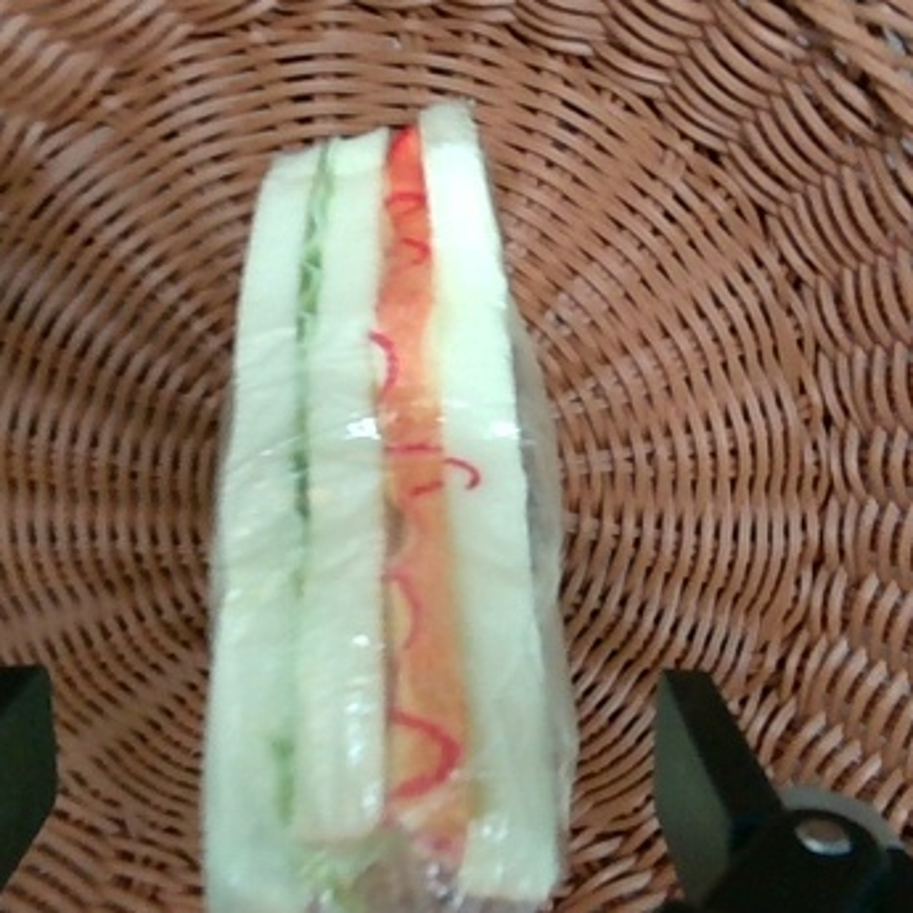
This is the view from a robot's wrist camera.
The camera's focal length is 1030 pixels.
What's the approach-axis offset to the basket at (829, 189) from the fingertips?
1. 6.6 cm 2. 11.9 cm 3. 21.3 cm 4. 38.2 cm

1

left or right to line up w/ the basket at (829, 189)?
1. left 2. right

2

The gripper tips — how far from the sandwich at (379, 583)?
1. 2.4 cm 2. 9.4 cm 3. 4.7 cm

1

